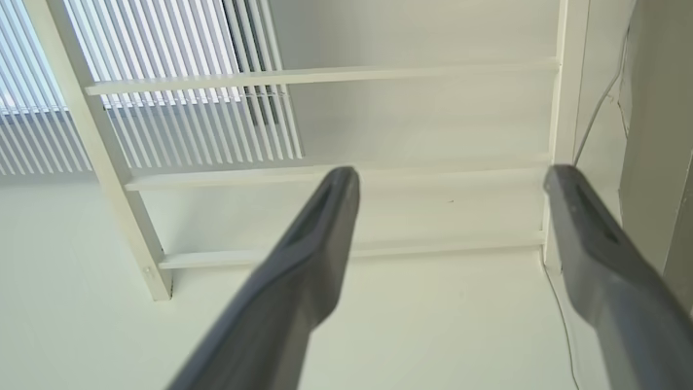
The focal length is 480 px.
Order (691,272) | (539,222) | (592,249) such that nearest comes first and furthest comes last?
(592,249) < (691,272) < (539,222)

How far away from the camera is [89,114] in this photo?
93.0 cm

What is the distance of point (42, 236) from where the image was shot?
4.163 ft

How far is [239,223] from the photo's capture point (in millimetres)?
1136

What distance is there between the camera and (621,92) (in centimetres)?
92.2

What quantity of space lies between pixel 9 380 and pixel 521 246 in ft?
3.736

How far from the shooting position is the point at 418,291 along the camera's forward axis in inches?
40.78

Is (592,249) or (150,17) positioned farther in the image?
(150,17)

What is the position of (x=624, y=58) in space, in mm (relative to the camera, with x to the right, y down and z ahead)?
(576, -280, 884)

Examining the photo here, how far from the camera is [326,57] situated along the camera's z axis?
1.063m

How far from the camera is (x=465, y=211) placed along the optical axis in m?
1.047

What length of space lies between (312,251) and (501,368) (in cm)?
101.0

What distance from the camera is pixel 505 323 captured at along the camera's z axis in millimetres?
993

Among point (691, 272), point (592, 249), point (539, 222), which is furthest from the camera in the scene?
point (539, 222)

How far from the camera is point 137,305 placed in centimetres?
117.1

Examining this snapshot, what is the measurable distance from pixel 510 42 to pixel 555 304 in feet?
1.890

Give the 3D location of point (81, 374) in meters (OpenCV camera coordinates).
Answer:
(-0.549, 0.376, 1.155)

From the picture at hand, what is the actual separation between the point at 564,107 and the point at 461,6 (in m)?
0.332

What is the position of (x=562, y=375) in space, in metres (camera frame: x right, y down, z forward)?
(0.443, 0.376, 0.955)

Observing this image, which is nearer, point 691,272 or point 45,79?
point 691,272

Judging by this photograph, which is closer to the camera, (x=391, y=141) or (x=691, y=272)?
(x=691, y=272)

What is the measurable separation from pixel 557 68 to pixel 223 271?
2.730 feet

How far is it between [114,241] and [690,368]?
130.1 cm
